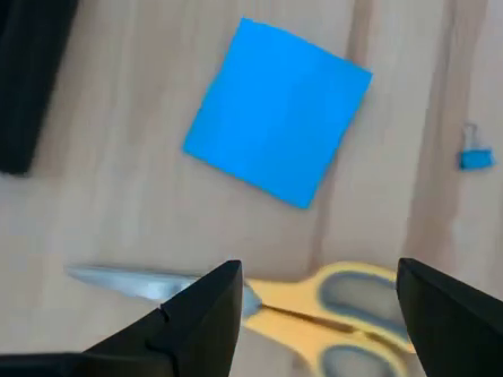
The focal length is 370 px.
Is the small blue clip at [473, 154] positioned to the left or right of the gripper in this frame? right
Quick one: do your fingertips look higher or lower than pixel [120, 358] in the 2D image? higher
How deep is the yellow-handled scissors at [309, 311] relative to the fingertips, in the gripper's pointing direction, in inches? 2.3 inches
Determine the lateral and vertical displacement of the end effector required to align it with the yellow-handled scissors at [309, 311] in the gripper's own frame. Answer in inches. right by 0.1 inches, then down by 2.2 inches
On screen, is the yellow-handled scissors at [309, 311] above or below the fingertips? below
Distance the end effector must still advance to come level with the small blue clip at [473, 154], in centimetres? 9.3 centimetres
